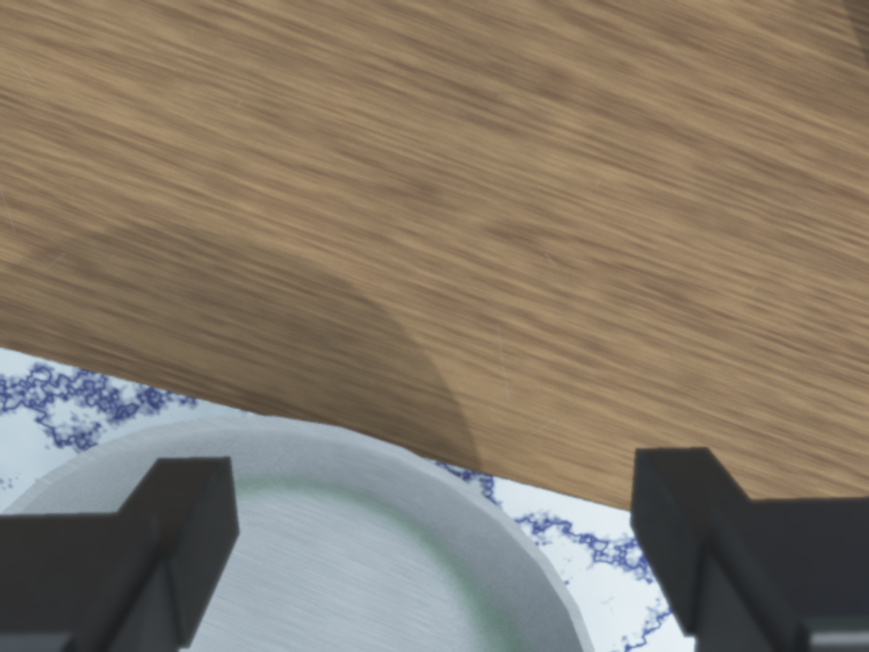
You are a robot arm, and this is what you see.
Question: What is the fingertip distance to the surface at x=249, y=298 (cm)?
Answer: My estimate: 11.5 cm.

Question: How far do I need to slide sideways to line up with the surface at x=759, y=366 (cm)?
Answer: For the surface at x=759, y=366: 9.8 cm to the right.

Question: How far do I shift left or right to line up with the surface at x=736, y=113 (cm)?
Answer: Probably 8.3 cm to the right.

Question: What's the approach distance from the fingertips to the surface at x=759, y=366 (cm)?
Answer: Something like 9.4 cm.

